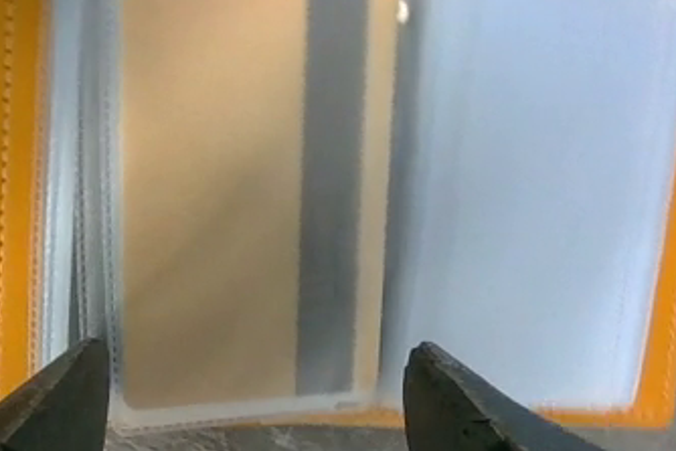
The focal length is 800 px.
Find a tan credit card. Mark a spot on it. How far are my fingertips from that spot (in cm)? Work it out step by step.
Where the fingertips would meet: pixel (254, 361), depth ≈ 14.9 cm
Tan credit card: pixel (258, 61), depth ≈ 15.0 cm
Forward = object depth - fingertip depth = 15.0 - 14.9 = 0.1 cm
Right of the fingertips ≈ 0.1 cm
Down from the fingertips ≈ -5.7 cm
Straight-line distance = √(forward² + right² + down²) = √(0.1² + 0.1² + (-5.7)²) = 5.7 cm
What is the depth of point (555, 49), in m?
0.171
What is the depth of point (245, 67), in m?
0.150
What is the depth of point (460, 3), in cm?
16.4
